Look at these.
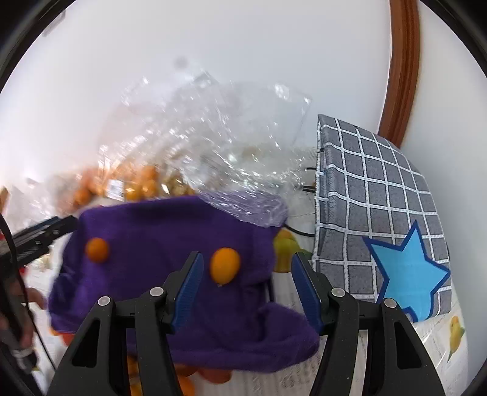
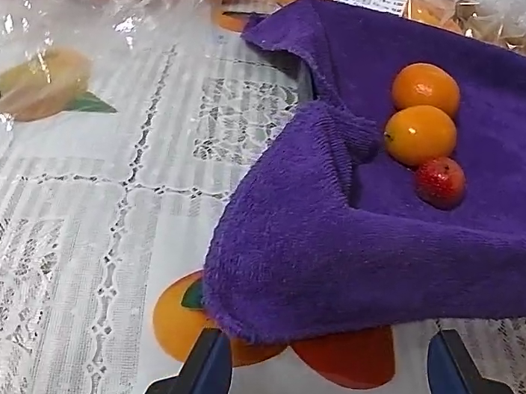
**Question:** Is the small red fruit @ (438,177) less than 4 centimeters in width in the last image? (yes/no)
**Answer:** Yes

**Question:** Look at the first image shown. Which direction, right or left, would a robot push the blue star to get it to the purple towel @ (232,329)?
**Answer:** left

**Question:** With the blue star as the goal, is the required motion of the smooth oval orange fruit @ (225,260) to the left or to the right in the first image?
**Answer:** right

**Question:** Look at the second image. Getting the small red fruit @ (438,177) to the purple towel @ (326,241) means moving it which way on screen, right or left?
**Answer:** left

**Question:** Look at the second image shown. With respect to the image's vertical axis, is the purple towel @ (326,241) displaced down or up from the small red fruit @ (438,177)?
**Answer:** down

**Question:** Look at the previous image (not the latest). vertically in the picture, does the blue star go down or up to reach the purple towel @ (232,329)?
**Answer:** down

